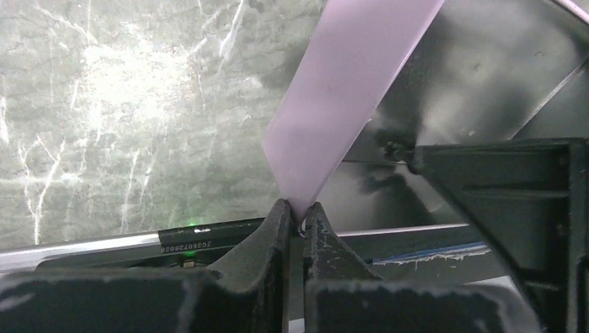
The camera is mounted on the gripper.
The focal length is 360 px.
Input: How far into the scene is the spot at (124, 134), counting from the camera? Use millimetres. Roughly is fine. Leave out the unit.
Output: 211
Input: For this image, determine the depth of the spot at (488, 317). Use millimetres. Roughly is fine. Leave out the unit.
Output: 30
Input: Compared with the spot at (565, 142), is the spot at (89, 108) farther from the camera? (Y/N)
Output: Y
Input: depth from camera for the spot at (108, 251)
Use millimetres. Roughly is fine. Leave out the unit.
Output: 257
Input: Find the distance between the spot at (80, 80) and the camera. Use millimetres. Roughly is fine. Leave out the unit.
Output: 190
Input: Estimate the true distance between the spot at (124, 134) and the spot at (342, 26). Use millimetres. Roughly is fine. Leave out the unit.
Output: 143
